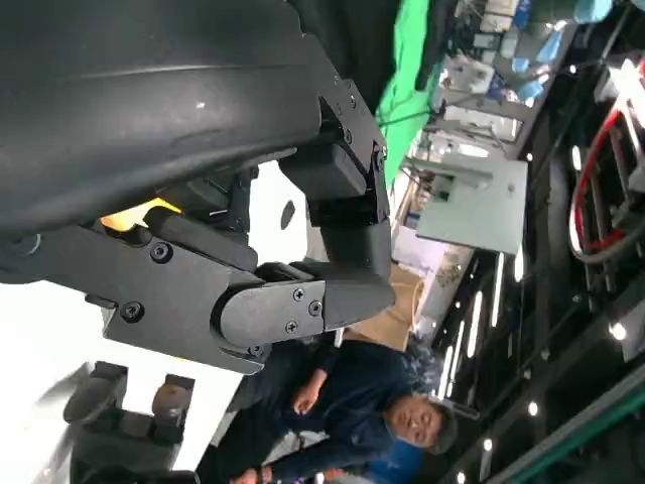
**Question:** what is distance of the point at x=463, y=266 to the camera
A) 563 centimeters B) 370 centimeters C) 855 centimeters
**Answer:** A

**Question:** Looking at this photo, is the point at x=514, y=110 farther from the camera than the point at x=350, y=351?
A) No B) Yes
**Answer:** B

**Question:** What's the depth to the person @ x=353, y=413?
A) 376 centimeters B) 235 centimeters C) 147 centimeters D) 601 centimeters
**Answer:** C

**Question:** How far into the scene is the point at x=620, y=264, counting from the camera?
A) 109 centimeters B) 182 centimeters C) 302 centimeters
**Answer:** C

